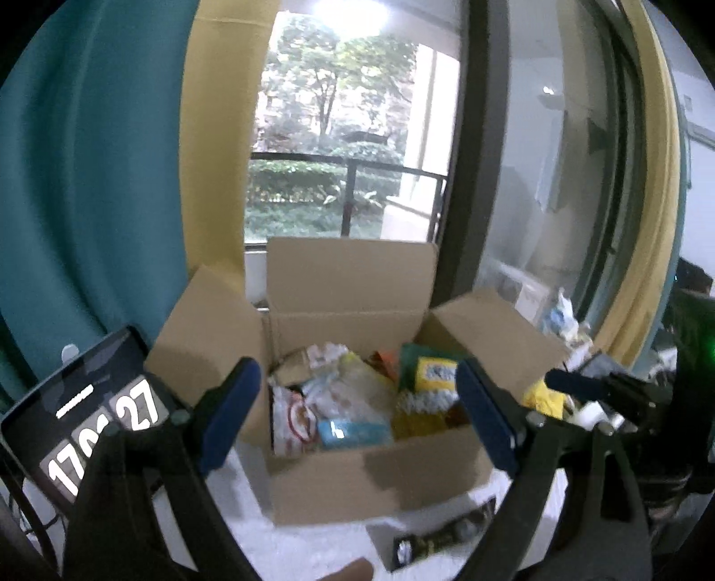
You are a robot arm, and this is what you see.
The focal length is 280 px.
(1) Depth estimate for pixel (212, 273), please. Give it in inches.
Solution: 11.9 inches.
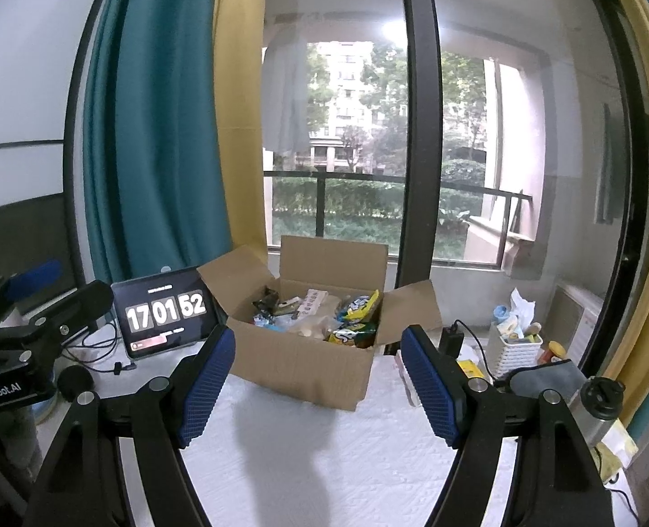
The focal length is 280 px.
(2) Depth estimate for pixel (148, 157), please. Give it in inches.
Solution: 19.8 inches.
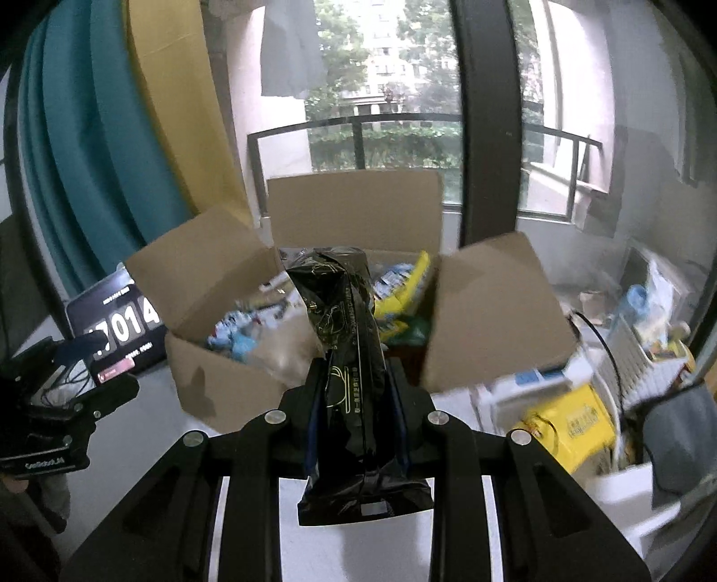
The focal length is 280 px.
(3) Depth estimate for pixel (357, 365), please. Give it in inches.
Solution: 4.1 inches.
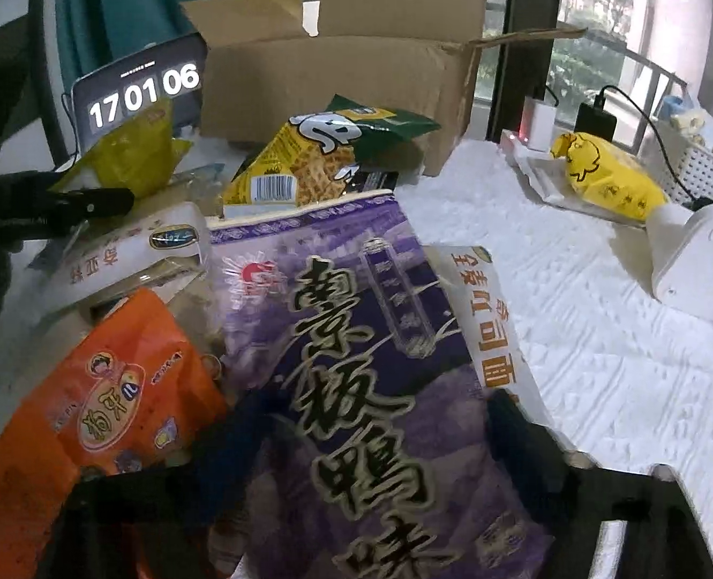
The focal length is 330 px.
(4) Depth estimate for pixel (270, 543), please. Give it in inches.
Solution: 3.0 inches.
